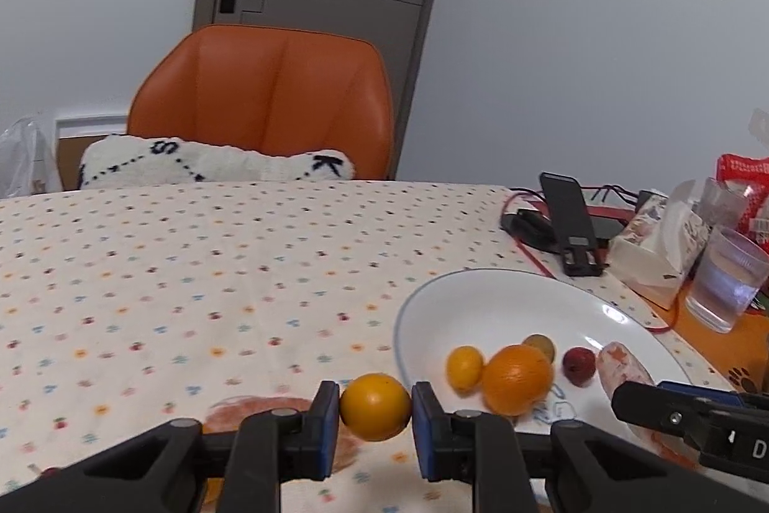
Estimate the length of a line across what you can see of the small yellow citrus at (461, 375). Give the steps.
Real size ≈ 2.9 cm
Edge pixels: (457, 394), (469, 346)
Apparent size = √((469 − 457)² + (394 − 346)²) = 49 px
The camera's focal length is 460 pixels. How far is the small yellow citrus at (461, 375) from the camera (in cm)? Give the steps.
Depth = focal length × real size / apparent size = 460 × 2.9 / 49 = 27.2 cm
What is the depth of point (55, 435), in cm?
18.7
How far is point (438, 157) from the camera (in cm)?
165.9
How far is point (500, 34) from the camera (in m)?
1.27
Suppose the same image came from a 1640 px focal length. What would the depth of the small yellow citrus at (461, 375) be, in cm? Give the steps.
Depth = focal length × real size / apparent size = 1640 × 2.9 / 49 = 97.1 cm
